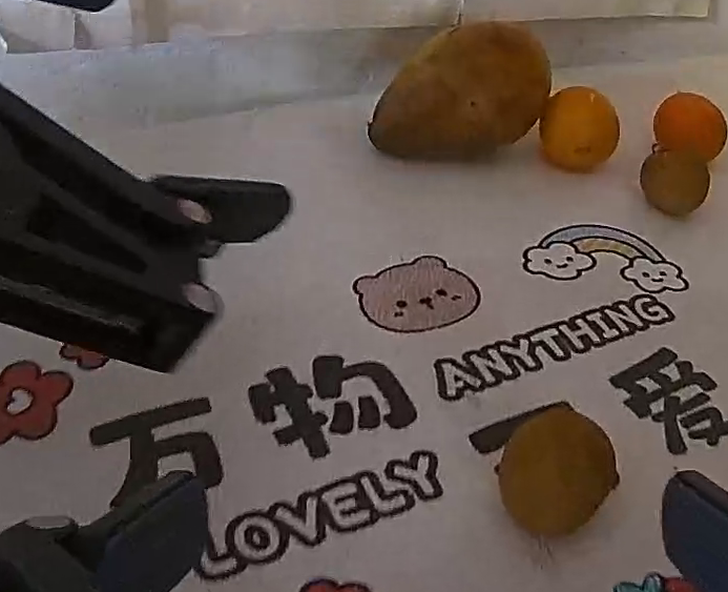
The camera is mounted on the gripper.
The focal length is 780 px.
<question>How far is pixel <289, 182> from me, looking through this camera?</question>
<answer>28.6 cm</answer>
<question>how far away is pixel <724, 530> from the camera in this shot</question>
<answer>10.6 cm</answer>
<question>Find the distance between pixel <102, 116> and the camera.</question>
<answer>30.3 cm</answer>
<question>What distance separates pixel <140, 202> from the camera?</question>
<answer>15.5 cm</answer>
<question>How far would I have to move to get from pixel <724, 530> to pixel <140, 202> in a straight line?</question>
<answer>12.4 cm</answer>
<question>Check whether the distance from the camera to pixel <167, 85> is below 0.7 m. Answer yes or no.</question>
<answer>yes</answer>
